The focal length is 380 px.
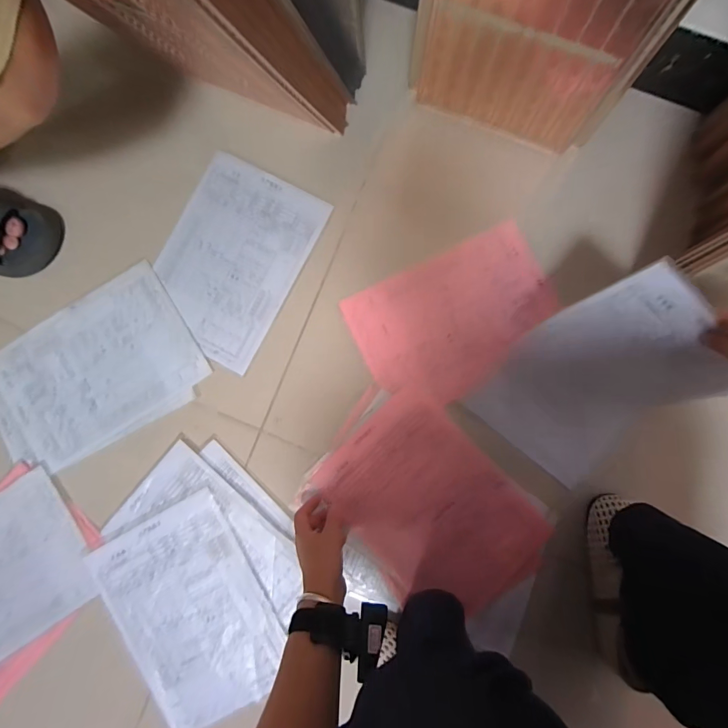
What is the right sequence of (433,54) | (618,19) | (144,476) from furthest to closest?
(144,476), (433,54), (618,19)

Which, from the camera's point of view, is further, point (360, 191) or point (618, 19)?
point (360, 191)

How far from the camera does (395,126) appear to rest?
0.587 m

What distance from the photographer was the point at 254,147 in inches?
23.67

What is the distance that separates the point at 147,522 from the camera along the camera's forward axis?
561mm

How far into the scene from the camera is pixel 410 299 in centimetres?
57.9

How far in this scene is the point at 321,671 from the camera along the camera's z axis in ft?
1.201

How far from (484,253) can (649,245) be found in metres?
0.250

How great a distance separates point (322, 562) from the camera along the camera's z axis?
44.8cm

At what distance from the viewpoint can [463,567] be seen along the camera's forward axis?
0.534m

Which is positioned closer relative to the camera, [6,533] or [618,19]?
[618,19]

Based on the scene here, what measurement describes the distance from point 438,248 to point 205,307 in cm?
36.6

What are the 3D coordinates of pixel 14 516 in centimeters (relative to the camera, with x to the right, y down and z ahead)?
(-51.5, 22.5, 56.5)

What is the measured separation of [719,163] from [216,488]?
0.848 m

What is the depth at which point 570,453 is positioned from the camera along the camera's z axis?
21.46 inches

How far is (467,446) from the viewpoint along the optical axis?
54.9 cm

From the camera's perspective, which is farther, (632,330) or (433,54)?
(433,54)

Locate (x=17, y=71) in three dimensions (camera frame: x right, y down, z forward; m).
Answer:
(-0.281, -0.237, 0.311)

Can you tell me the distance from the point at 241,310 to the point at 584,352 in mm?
481

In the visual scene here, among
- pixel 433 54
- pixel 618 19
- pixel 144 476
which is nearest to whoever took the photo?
pixel 618 19

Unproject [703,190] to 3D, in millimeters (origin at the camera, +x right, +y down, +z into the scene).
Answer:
(495, -254, 560)

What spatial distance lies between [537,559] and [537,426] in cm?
18.6

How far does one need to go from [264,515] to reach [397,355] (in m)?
0.305
